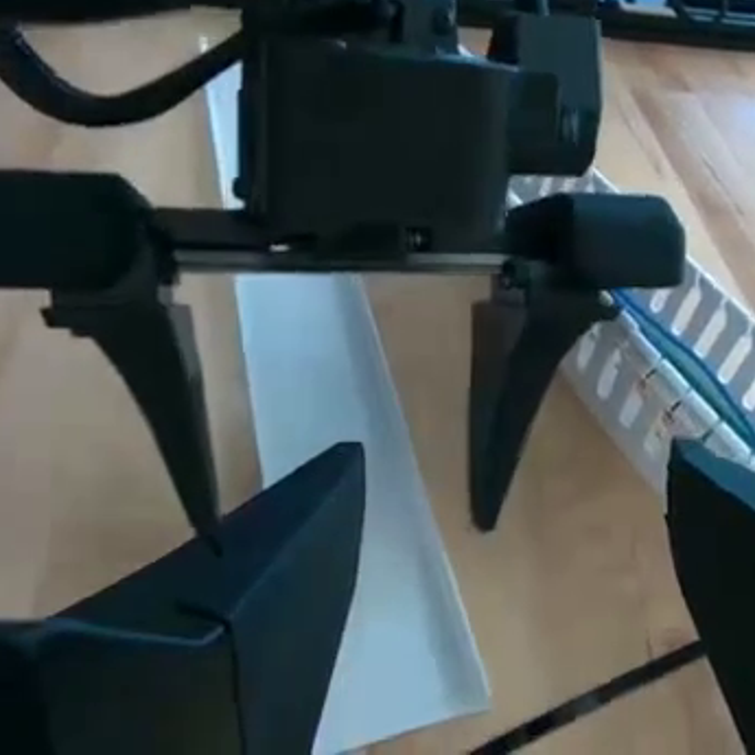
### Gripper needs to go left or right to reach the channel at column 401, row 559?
Left

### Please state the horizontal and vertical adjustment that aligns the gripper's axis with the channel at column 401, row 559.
Left by 3.2 cm / down by 8.0 cm

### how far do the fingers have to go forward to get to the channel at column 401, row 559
9.0 cm

